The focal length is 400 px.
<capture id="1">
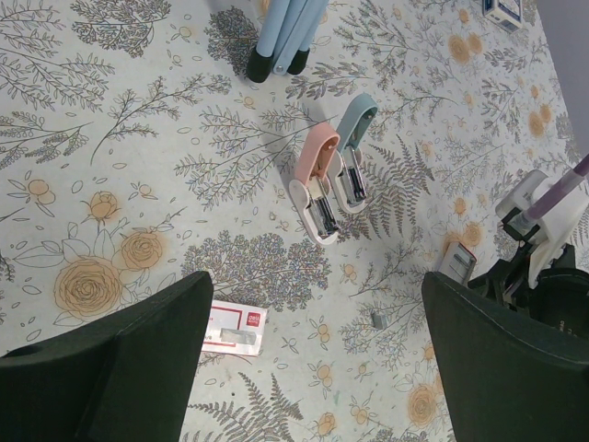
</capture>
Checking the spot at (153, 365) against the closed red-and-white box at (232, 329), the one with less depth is the spot at (153, 365).
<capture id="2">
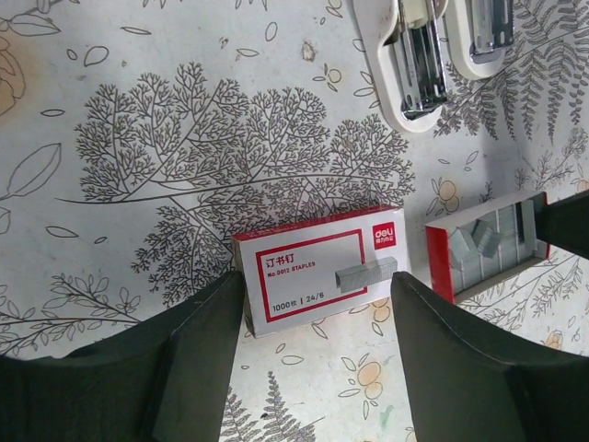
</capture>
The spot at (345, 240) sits 15.1 centimeters from the camera.
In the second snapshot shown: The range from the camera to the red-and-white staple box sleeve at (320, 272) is 14.9 centimeters.
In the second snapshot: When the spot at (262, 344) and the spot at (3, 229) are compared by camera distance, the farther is the spot at (262, 344).
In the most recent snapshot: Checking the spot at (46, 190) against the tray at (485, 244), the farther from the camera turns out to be the tray at (485, 244).
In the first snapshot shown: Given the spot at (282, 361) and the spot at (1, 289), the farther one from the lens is the spot at (282, 361).
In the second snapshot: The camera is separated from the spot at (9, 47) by 12.2 centimeters.
